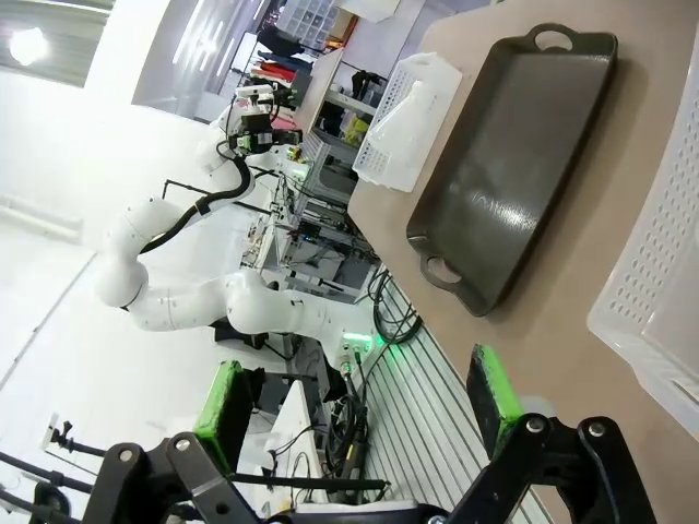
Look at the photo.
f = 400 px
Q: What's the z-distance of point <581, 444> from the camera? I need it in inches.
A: 3.3 in
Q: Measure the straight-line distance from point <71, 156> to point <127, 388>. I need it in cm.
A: 223.0 cm
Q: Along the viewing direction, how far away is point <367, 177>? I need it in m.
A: 0.803 m
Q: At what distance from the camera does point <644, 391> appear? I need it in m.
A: 0.263 m
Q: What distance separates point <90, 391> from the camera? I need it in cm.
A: 215.0 cm
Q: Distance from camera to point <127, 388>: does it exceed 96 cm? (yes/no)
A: Yes
